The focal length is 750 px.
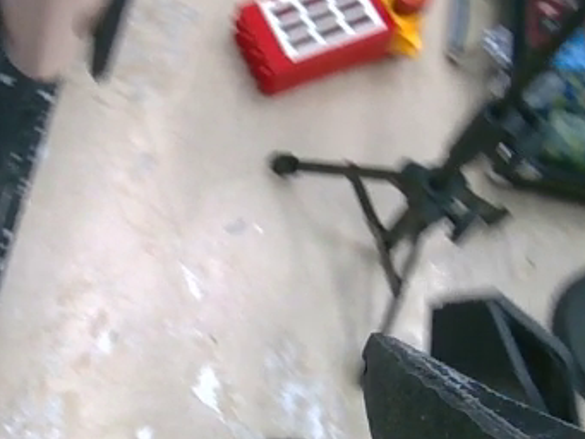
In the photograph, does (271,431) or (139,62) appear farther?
(139,62)

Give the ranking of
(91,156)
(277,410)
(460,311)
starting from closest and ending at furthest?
1. (460,311)
2. (277,410)
3. (91,156)

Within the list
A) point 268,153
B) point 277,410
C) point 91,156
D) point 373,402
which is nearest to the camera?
point 373,402

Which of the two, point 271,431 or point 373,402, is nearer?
point 373,402

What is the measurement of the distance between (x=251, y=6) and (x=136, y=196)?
0.541 feet

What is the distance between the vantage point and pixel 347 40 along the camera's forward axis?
0.543 m

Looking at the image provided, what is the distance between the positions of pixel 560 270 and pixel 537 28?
19.3 centimetres

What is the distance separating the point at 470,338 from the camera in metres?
0.184

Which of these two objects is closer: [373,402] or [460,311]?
[373,402]

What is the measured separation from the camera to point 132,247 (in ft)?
1.566

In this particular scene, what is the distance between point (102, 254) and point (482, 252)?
10.17 inches

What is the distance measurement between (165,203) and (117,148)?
0.054 m

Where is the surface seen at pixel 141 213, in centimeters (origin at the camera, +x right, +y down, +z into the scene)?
(-10.1, -0.4, 49.0)

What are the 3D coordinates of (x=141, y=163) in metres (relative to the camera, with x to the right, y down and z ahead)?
(-0.105, -0.038, 0.507)

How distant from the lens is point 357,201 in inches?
21.01

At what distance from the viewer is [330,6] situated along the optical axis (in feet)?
1.818

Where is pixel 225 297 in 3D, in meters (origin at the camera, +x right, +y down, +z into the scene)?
(-0.044, 0.050, 0.477)

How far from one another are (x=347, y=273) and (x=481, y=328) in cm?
32.5

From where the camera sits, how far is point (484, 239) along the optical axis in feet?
1.781

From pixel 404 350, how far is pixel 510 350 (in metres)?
0.047

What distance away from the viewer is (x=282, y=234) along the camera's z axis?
50.8 cm

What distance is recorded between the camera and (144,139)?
517 millimetres

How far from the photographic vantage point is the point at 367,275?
508 mm
